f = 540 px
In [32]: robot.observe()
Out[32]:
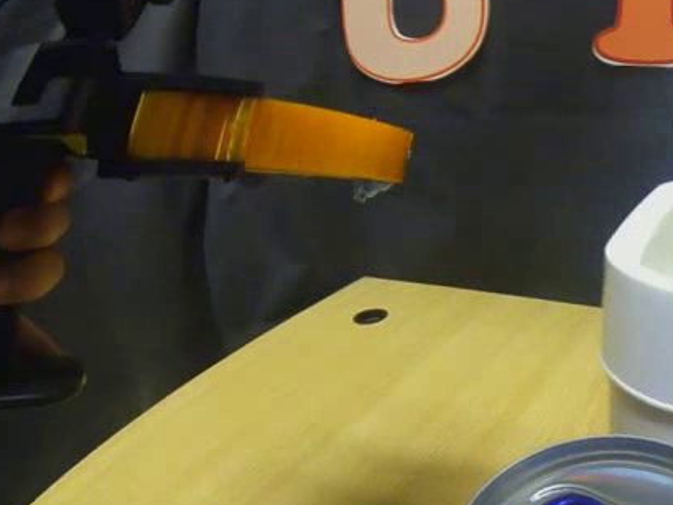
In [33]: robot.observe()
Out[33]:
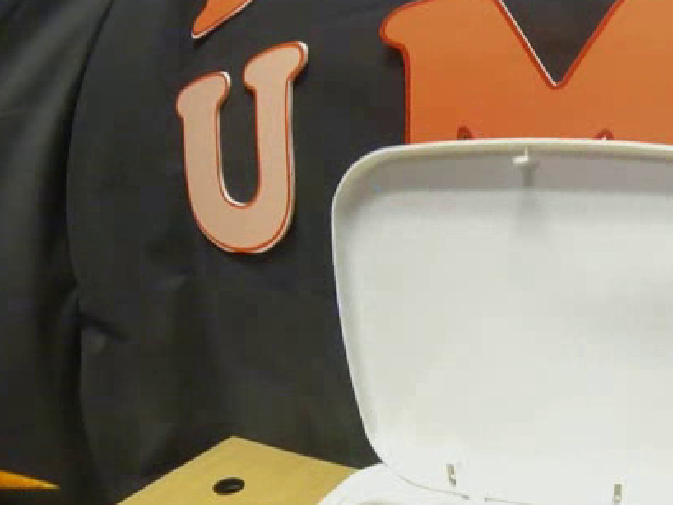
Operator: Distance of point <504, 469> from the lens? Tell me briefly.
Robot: Looks like 227 mm.
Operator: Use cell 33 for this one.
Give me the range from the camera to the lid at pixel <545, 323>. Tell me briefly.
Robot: 204 mm, roughly.
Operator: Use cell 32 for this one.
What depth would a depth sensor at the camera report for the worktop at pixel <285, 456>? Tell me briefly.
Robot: About 523 mm.
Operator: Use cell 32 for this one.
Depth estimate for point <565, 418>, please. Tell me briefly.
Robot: Estimated at 452 mm.
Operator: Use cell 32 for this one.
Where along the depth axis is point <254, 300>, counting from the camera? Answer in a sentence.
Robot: Its depth is about 984 mm.
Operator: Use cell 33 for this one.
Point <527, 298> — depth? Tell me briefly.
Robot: 208 mm or so.
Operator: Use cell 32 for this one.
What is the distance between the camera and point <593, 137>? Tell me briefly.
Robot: 561 mm.
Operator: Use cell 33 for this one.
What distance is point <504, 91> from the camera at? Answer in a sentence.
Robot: It's about 448 mm away.
